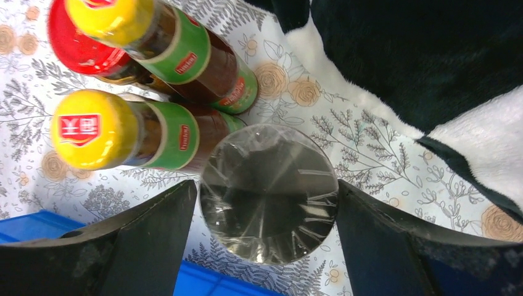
teleop here, will the cap at (x=95, y=120) fit between the pads at 3 inches open?
yep
Depth to the cap at (x=95, y=120), please. Roughly is fine.
4 inches
The jar at (x=111, y=132) and the red lid: which one is nearer to the camera?
the jar
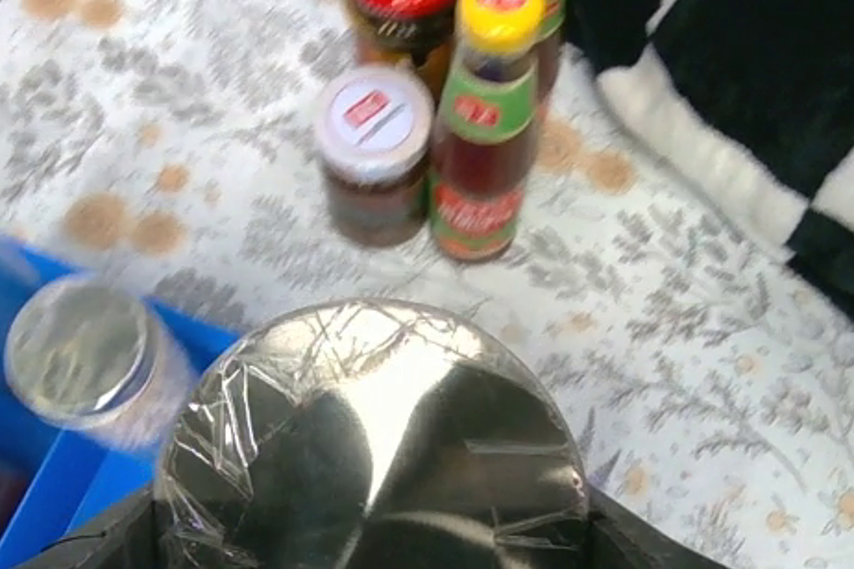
teleop here, will the jar at (x=374, y=111) fit between the pads at 1 inch open?
nope
Depth to the jar at (x=374, y=111), please. Roughly is fine.
16 inches
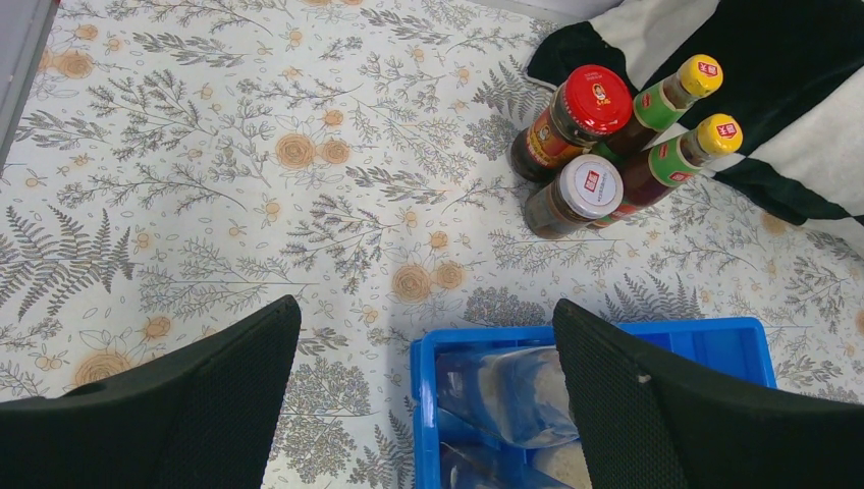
teleop here, will the red lid fit between the pads at 1 inch open?
nope
Depth to the cap at (x=700, y=71), please. Roughly is fine.
14 inches
